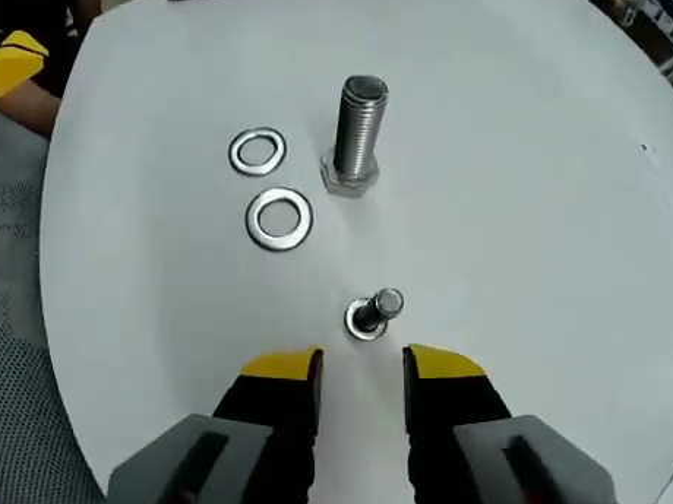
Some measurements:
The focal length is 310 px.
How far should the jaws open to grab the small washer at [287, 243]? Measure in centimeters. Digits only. 3.6
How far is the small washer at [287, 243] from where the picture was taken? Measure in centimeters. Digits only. 15.7
